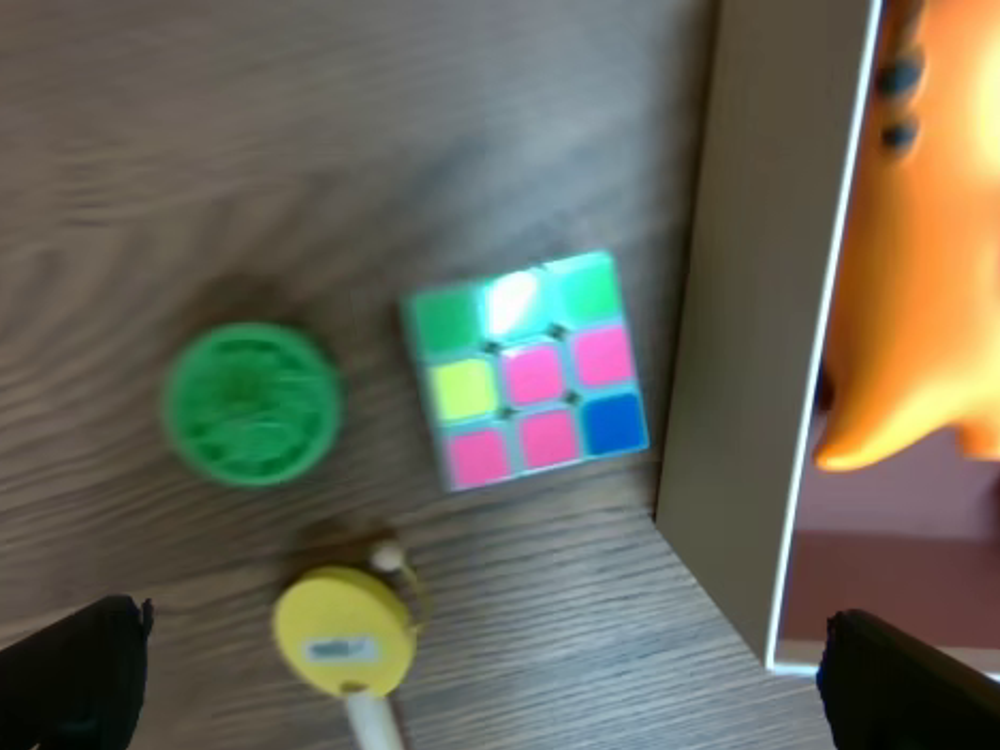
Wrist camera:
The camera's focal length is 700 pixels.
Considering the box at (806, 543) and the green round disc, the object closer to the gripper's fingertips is the green round disc.
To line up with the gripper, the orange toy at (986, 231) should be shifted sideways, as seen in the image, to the left.
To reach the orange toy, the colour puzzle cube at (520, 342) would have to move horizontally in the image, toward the right.
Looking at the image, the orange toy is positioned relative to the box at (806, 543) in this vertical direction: up.
